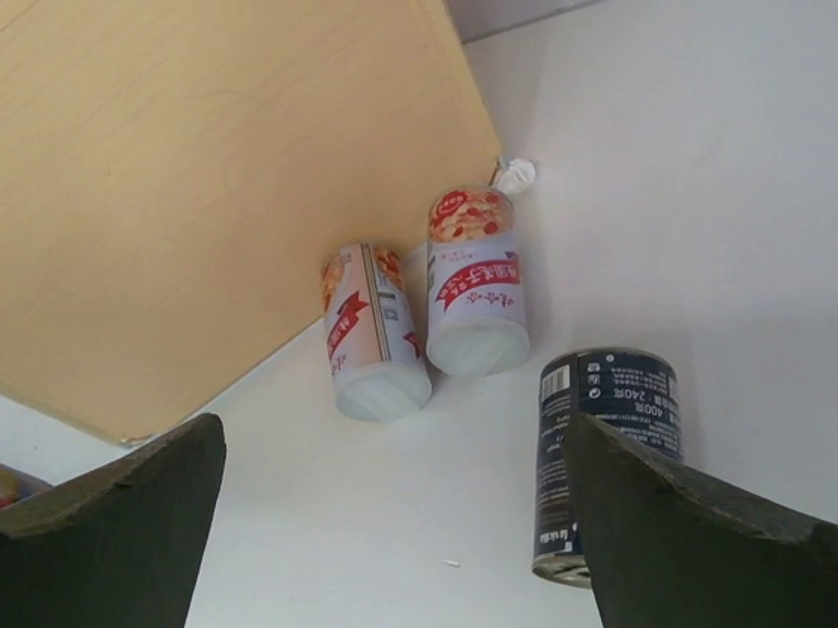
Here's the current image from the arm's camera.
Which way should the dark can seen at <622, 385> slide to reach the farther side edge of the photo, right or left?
Left.
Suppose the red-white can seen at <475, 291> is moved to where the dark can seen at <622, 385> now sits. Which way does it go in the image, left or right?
Right.
